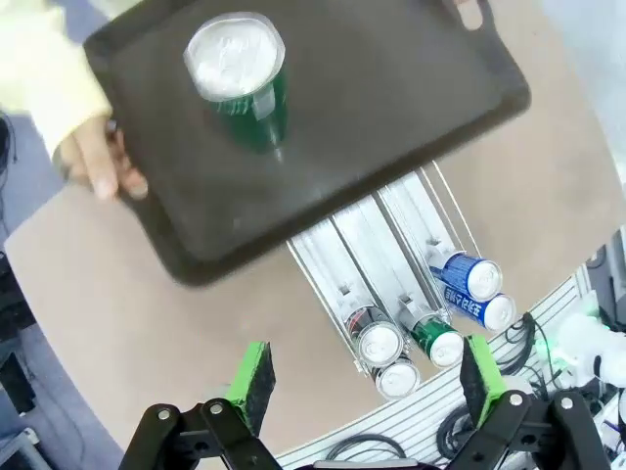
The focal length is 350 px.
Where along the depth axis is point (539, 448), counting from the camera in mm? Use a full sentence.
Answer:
Looking through the camera, point (539, 448) is about 78 mm away.
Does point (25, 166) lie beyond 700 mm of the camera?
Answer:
yep
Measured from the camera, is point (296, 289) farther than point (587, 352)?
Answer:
nope
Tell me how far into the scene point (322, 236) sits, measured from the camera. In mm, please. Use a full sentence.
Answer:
The camera is separated from point (322, 236) by 519 mm.
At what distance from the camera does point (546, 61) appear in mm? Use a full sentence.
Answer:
Measured from the camera, point (546, 61) is 522 mm away.
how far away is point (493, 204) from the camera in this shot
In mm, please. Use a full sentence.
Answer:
From the lens, point (493, 204) is about 541 mm away.
